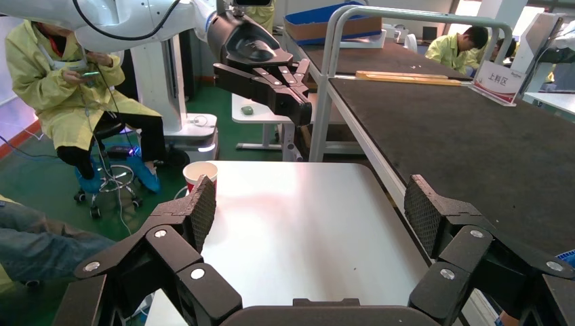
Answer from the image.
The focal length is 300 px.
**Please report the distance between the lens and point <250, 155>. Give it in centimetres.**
270.5cm

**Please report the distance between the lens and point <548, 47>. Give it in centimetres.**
300.9cm

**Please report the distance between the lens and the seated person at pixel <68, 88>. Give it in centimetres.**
150.8cm

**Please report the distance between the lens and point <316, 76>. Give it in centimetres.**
130.9cm

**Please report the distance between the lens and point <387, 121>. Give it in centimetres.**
84.1cm

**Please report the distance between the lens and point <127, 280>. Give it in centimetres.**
9.1cm

